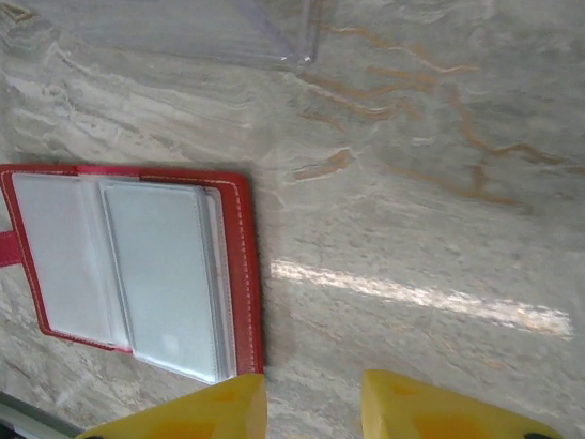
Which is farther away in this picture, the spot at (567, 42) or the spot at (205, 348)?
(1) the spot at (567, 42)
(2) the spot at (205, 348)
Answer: 2
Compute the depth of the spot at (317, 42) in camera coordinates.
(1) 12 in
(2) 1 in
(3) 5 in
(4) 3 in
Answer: 3
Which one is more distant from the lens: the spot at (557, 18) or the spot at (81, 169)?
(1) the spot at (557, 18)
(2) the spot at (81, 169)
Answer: 2
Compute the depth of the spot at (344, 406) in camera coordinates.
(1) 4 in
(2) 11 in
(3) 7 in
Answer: 3
